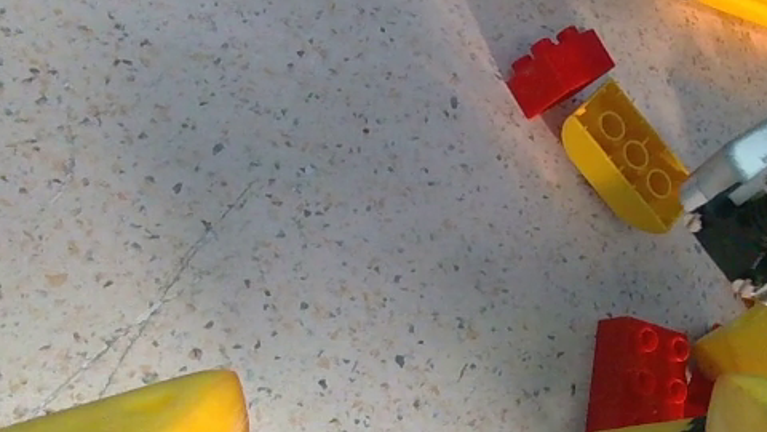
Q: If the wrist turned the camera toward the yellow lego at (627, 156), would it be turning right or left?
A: right
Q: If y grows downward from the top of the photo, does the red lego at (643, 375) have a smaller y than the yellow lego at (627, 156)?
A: no
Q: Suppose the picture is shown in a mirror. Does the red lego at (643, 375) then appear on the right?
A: no
